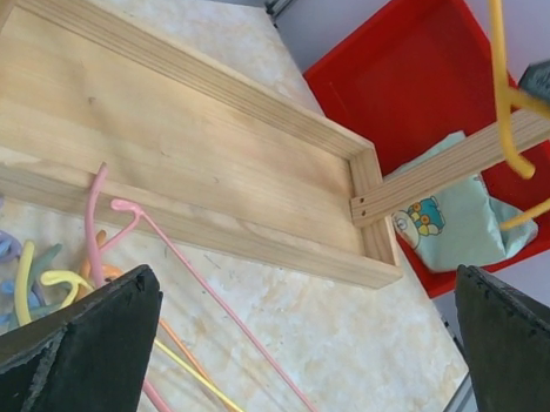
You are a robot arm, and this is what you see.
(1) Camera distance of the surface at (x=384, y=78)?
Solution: The camera is 850 mm from the surface at (x=384, y=78).
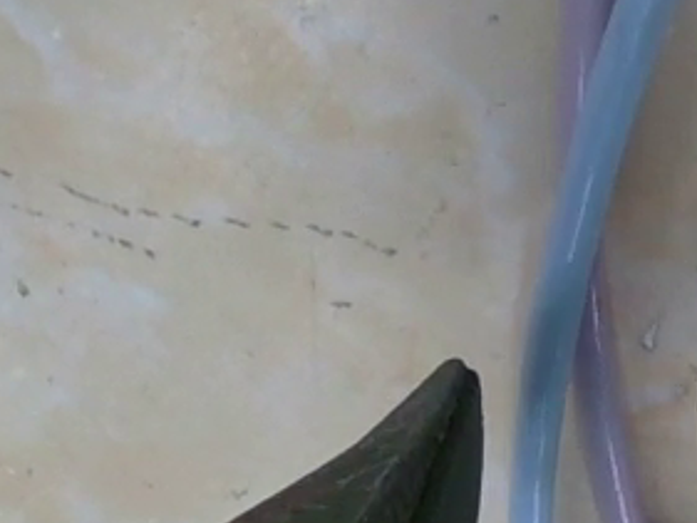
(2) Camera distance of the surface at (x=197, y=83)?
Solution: The camera is 160 mm from the surface at (x=197, y=83).
